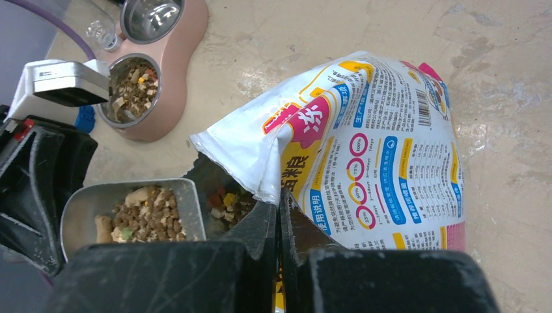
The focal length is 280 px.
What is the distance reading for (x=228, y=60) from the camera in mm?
495

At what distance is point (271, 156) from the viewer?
142mm

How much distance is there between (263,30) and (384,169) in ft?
1.216

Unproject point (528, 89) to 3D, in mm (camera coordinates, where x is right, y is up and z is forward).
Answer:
(324, 93, 365)

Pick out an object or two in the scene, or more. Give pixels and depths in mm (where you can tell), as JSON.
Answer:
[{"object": "loaded scoop", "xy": [147, 211]}, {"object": "pink double feeder", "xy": [170, 98], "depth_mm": 475}, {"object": "bag", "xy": [377, 150], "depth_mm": 216}]

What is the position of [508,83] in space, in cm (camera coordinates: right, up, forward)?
(30.3, 10.3, 37.3)

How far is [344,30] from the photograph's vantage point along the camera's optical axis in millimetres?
448

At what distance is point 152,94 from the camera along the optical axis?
500mm

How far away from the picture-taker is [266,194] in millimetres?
128

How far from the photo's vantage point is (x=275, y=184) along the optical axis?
0.132 m

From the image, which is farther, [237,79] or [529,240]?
[237,79]

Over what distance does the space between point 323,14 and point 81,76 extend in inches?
14.62

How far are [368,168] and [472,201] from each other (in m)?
0.238

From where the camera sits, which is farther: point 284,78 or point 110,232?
point 284,78

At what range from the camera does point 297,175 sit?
0.167 m

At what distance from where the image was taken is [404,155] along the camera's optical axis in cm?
23.5

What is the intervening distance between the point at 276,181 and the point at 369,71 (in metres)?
0.125

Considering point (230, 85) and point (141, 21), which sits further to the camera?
point (141, 21)
